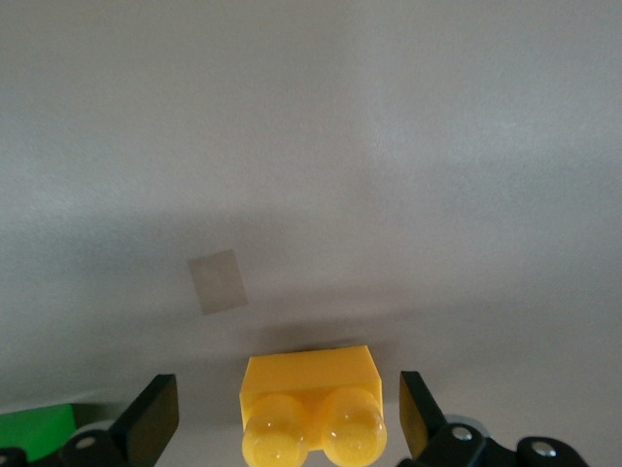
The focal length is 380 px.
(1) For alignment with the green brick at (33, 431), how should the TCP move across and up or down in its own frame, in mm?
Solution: Left: 119mm and down: 28mm.
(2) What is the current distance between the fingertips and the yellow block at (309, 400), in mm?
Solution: 12mm.
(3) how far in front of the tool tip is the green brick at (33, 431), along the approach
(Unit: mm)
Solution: 6mm.
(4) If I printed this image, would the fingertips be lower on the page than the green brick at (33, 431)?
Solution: No.
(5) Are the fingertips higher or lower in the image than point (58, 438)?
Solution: Higher.
